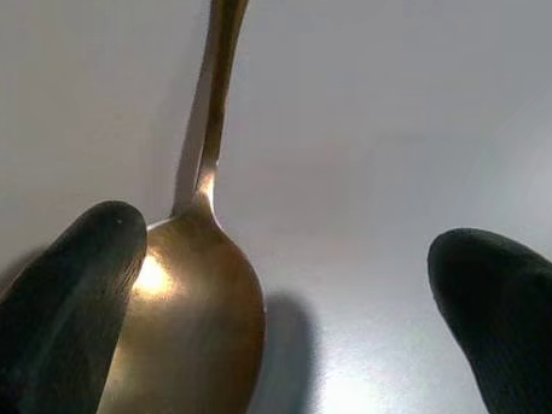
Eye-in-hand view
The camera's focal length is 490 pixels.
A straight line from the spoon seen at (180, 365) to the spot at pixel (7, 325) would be 5.6 cm long.
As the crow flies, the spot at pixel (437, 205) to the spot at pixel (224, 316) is 9.0 cm.
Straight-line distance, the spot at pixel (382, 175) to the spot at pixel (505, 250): 8.4 cm.
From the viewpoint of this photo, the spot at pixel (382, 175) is 16.8 cm away.
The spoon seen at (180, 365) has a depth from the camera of 11.1 cm.
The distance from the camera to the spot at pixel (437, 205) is 17.0 cm.
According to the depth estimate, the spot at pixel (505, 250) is 8.6 cm from the camera.
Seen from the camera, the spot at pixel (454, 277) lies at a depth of 9.4 cm.
